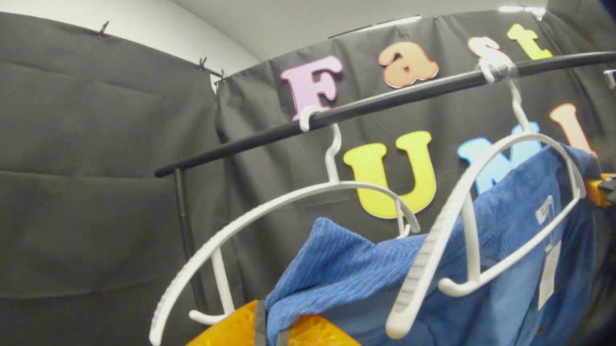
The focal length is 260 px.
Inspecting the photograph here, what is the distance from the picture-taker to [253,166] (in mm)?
1037

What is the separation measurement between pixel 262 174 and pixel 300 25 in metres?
2.219

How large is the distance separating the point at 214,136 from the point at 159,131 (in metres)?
0.294

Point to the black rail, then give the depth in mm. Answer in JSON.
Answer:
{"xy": [383, 102], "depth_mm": 244}

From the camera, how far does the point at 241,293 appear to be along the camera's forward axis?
34.74 inches

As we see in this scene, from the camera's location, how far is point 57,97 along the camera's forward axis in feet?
1.603

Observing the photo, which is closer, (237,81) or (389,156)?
(389,156)

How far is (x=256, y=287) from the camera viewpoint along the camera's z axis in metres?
0.893

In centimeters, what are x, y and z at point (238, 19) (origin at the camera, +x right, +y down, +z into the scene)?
(-62.9, -174.3, 208.4)

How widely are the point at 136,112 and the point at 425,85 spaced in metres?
0.951

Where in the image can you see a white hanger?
(471, 227)

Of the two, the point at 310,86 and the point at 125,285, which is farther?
the point at 310,86

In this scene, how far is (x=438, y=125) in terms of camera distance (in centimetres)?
86.2

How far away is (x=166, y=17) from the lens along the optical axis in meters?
1.401

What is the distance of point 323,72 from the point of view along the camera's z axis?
1060mm

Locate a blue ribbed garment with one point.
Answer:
(351, 275)

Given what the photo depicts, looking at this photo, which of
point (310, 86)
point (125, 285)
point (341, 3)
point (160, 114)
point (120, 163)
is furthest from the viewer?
point (341, 3)

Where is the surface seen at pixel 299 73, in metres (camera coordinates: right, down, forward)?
(-0.028, -0.511, 1.096)

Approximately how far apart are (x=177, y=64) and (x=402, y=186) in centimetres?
119.9

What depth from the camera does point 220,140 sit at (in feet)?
3.726
